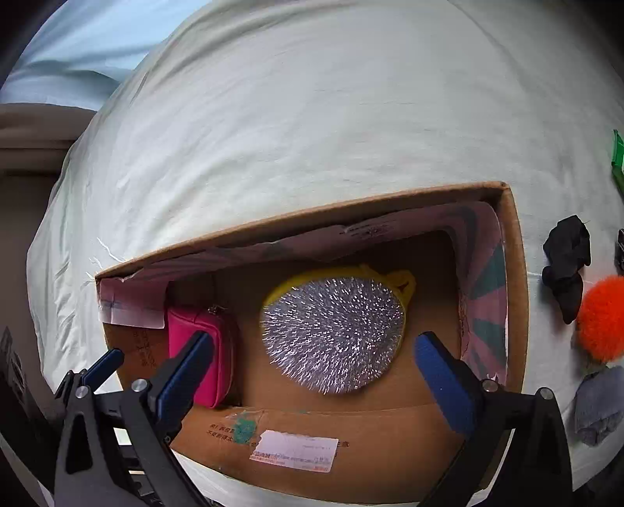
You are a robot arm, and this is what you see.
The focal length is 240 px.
Quick one: depth of the spot at pixel (200, 161) (mm)? No need to be exact.
~219 millimeters

Quick one: depth of the spot at pixel (221, 284) (mm)? No need to be exact.
~208 millimeters

Quick one: depth of the spot at pixel (365, 416) (mm)? No need to be exact.
~163 millimeters

Quick one: depth of the spot at pixel (487, 195) (mm)? No need to be exact.
~67 millimeters

